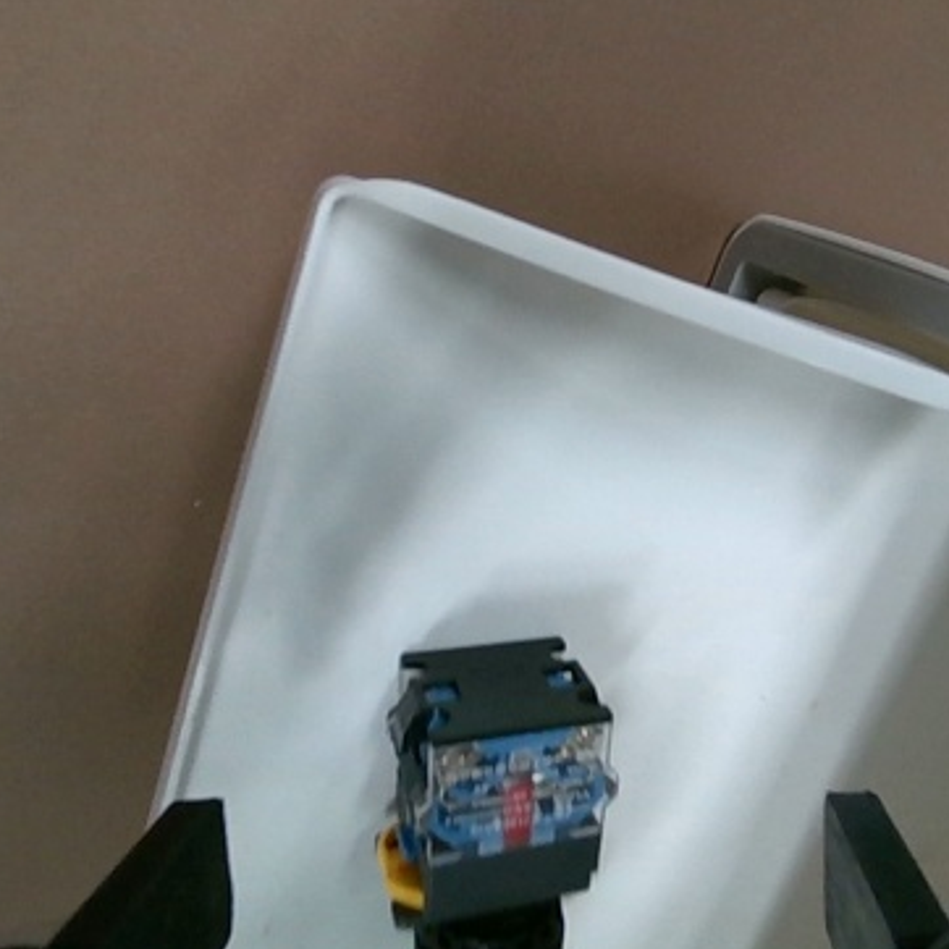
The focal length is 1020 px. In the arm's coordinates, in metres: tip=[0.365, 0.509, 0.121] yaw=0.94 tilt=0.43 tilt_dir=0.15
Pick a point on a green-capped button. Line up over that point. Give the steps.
Green-capped button: at (504, 795)
Going straight down, the gripper lands at: (493, 724)
Error right in the picture: about 0.000 m
Error up in the picture: about -0.012 m
Picture right, in the arm's axes = (cos(yaw), sin(yaw)) = (cos(0.94), sin(0.94)) = (0.590, 0.808)
Picture up, in the arm's axes = (-sin(yaw), cos(yaw)) = (-0.808, 0.590)
Move = error right * picture right + error up * picture up = 0.000 * (0.590, 0.808) + (-0.012) * (-0.808, 0.590) = (0.010, -0.007) m
New position = tip + move = (0.365, 0.509) + (0.010, -0.007) = (0.375, 0.502) m
Length of the move = sqrt(0.010^2 + (-0.007)^2) = 0.012 m
Lined up to begin with (within 0.02 m)? 0.012 < 0.02, so yes
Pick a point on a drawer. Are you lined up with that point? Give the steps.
Drawer: at (407, 415)
Going straight down, the gripper lands at: (493, 724)
Error right in the picture: about -0.008 m
Error up in the picture: about 0.053 m
Picture right, in the arm's axes = (cos(yaw), sin(yaw)) = (cos(0.94), sin(0.94)) = (0.590, 0.808)
Picture up, in the arm's axes = (-sin(yaw), cos(yaw)) = (-0.808, 0.590)
Move = error right * picture right + error up * picture up = -0.008 * (0.590, 0.808) + 0.053 * (-0.808, 0.590) = (-0.048, 0.025) m
New position = tip + move = (0.365, 0.509) + (-0.048, 0.025) = (0.317, 0.534) m
Length of the move = sqrt((-0.048)^2 + 0.025^2) = 0.054 m
Lined up (within 0.02 m)? 0.054 >= 0.02, so no
